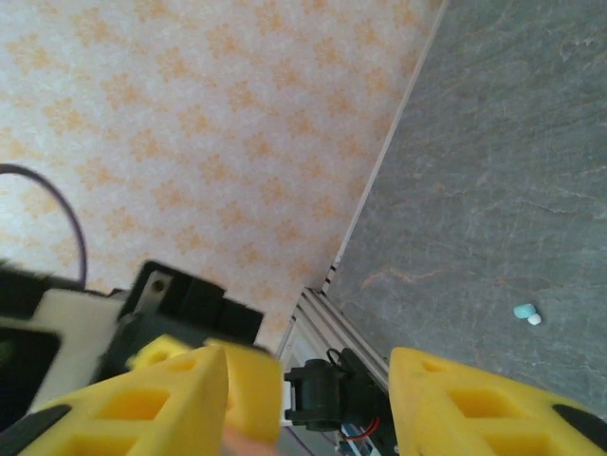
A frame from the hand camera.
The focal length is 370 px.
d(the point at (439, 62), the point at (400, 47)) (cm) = 14.3
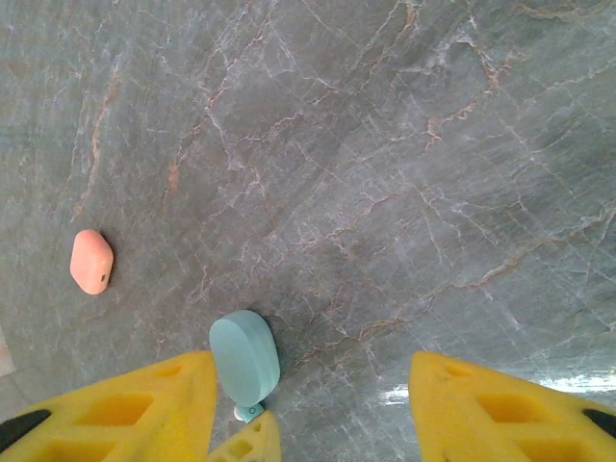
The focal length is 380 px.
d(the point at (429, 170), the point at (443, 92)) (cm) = 3.4
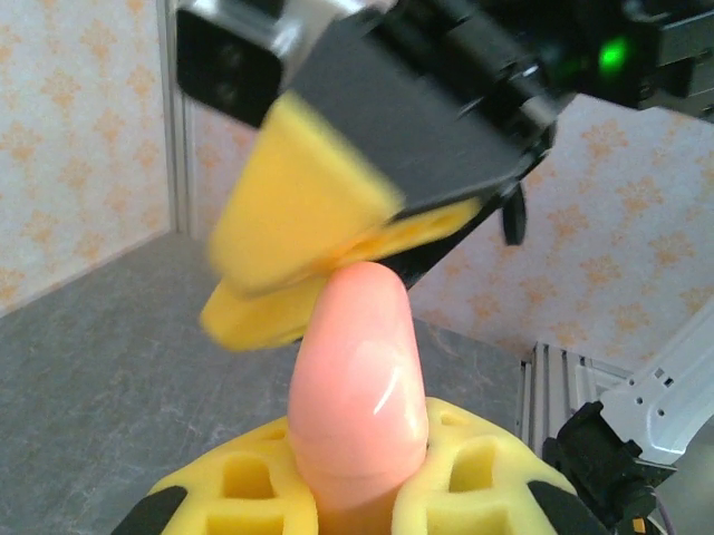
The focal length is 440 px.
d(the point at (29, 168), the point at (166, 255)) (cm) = 25.7
